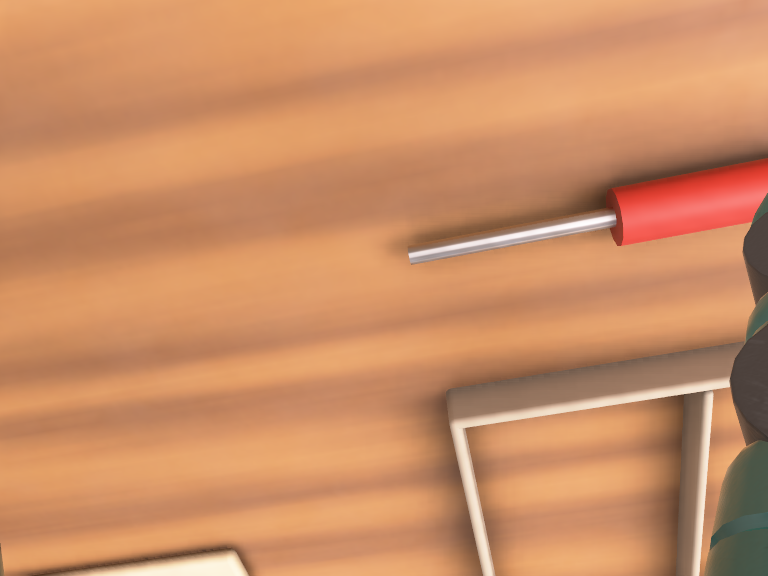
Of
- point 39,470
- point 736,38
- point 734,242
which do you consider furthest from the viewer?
point 39,470

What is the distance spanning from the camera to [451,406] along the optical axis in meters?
0.266

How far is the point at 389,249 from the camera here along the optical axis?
238mm

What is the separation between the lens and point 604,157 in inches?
8.61

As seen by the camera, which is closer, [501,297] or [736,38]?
[736,38]

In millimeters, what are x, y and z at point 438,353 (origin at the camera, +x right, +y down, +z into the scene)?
(22, 26, 264)

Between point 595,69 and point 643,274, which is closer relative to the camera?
point 595,69

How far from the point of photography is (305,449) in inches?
11.59

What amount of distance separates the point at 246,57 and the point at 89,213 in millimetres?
81

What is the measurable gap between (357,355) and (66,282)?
0.114m

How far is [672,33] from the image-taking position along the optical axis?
7.77 inches

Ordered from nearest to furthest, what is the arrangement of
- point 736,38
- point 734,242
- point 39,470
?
1. point 736,38
2. point 734,242
3. point 39,470

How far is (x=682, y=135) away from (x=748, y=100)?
2.1 cm

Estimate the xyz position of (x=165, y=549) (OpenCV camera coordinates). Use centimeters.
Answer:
(-11.1, 13.3, 33.4)

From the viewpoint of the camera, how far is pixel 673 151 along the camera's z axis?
218 millimetres

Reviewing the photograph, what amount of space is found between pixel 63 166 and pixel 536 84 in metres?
0.157

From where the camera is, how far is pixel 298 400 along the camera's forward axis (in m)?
0.278

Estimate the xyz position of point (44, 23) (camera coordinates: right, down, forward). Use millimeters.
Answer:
(-101, -79, 195)

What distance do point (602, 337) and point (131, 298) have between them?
7.22 inches

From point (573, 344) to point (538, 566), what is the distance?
0.481 feet

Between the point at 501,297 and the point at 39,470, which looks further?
the point at 39,470

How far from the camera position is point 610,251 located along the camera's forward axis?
0.239m

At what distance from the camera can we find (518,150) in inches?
8.56
